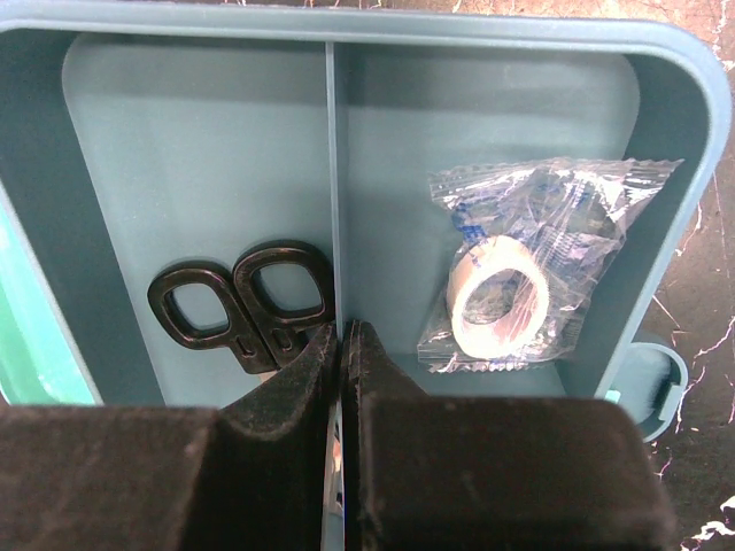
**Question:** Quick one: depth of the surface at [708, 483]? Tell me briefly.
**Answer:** Relative to the camera, the surface at [708, 483] sits at a depth of 304 mm.

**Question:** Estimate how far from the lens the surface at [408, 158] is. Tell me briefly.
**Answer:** From where the picture was taken, the surface at [408, 158] is about 118 mm away.

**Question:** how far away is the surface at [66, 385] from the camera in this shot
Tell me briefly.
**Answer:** The surface at [66, 385] lies at roughly 280 mm from the camera.

